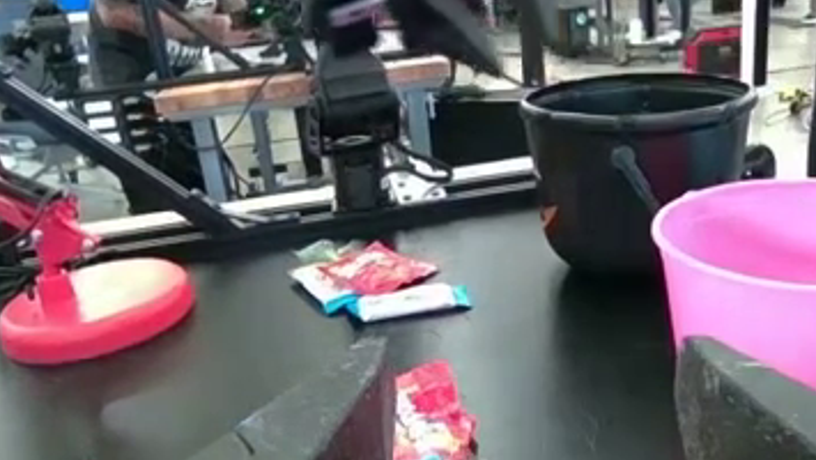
If a marble started at the black bucket at (637,134) and rolled straight toward the left edge of the photo, would it cross the photo's centre line? Answer: yes
Which way must the camera pan, left or right, for the black bucket at (637,134) to leave the frame without ever passing the middle? Answer: left
